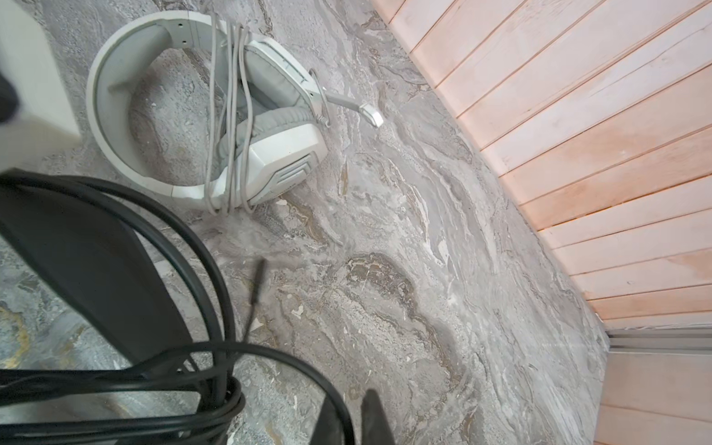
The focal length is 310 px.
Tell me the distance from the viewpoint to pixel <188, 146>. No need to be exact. 320 mm
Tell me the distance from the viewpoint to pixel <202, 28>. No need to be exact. 300 mm
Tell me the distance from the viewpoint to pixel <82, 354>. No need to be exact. 233 mm
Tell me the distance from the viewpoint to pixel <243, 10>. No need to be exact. 406 mm
